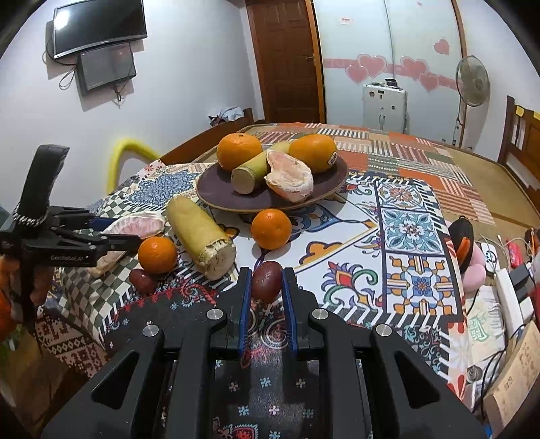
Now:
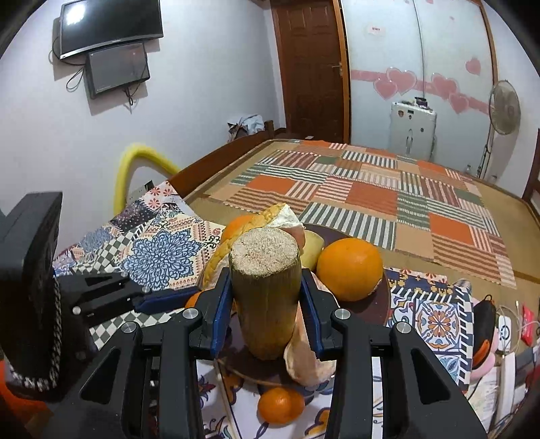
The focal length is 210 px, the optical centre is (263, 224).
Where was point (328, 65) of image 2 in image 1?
[302, 56]
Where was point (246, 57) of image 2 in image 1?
[224, 53]
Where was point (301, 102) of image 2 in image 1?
[278, 93]
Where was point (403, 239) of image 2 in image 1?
hidden
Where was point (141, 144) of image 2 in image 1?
[130, 137]
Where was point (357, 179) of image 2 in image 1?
hidden
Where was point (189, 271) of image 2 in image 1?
[190, 187]
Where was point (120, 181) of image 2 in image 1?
[111, 172]
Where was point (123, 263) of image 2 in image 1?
[130, 196]
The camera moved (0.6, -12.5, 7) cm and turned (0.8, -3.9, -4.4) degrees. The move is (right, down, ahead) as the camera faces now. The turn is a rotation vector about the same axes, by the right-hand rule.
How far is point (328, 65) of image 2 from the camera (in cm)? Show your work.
Match in image 1: (302, 56)
Lens distortion: too large to triangulate
Depth by eye ~ 183.4 cm
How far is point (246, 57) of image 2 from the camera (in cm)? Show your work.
Match in image 1: (224, 53)
Lens distortion: too large to triangulate
Depth by eye ~ 169.8 cm
